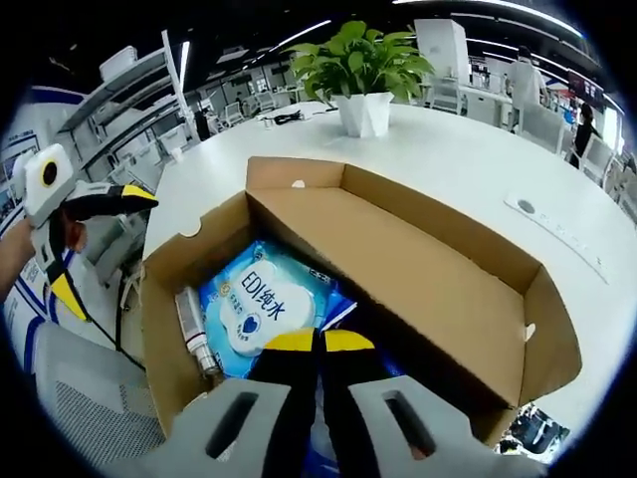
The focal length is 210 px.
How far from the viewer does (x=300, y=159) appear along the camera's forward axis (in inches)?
10.20

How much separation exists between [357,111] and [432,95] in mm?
2951

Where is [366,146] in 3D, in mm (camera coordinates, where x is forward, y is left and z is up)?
(478, -116, 221)

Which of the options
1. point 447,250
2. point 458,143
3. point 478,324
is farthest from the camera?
point 458,143

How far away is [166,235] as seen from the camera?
1.241 feet

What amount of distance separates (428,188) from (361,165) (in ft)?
0.49

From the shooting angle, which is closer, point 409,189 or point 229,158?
point 409,189

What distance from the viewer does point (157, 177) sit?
0.86 metres

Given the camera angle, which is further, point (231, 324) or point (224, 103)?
point (224, 103)

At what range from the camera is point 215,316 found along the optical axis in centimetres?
17.1

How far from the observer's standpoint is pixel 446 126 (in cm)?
53.9

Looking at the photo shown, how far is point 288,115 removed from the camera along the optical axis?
873 millimetres

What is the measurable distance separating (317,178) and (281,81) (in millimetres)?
7068

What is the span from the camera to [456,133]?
0.49 meters

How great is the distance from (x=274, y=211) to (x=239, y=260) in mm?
76

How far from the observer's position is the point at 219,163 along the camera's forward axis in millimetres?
651

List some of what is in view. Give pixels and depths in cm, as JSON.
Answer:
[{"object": "blue wipes pack", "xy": [260, 305], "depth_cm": 15.4}]

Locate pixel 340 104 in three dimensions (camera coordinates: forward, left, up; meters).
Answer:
(0.484, -0.057, 0.355)
